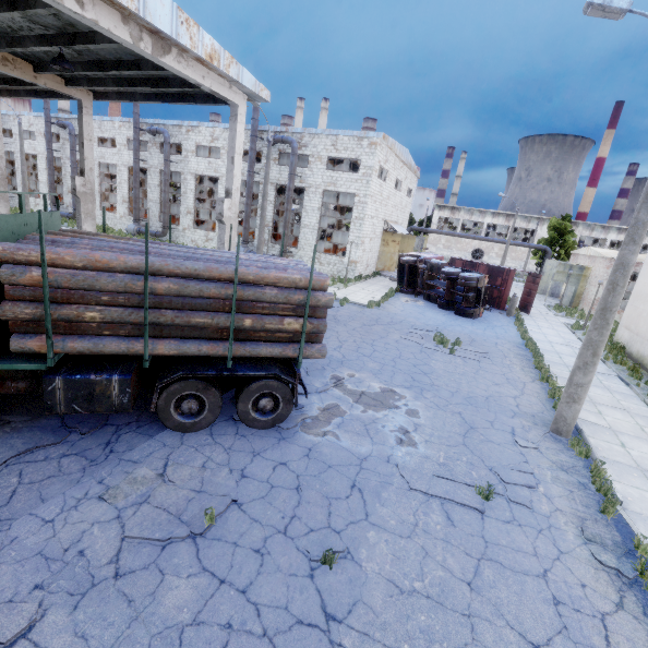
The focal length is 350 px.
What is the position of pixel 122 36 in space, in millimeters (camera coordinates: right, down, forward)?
(-4062, -5809, 6926)

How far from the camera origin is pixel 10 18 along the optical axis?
8.48m

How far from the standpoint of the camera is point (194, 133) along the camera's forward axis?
32145mm

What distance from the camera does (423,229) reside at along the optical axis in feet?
152

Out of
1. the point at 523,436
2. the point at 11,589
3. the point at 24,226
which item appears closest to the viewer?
the point at 11,589

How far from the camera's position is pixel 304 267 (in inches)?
320

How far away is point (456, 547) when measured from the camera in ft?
18.8

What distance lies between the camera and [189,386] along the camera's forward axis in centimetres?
711

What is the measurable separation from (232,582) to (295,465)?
8.07 ft

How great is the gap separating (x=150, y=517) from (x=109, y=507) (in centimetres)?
67

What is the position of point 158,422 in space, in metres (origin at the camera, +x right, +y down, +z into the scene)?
(-3.59, 2.13, 7.62)

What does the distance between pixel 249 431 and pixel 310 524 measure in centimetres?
267

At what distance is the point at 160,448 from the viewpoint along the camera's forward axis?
22.5 ft

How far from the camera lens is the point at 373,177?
27133 millimetres

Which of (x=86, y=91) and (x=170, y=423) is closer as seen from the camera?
(x=170, y=423)

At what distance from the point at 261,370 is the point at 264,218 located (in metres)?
16.0

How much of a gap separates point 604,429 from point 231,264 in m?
11.6

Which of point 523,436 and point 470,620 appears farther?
point 523,436

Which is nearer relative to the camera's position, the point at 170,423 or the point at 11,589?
the point at 11,589

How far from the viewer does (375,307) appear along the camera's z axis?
21.3 m

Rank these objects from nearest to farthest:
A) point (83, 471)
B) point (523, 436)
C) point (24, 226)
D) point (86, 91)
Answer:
point (83, 471), point (24, 226), point (523, 436), point (86, 91)

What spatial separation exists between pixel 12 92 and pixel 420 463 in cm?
2140

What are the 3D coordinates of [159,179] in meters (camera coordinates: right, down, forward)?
(-16.59, -14.64, 34.96)
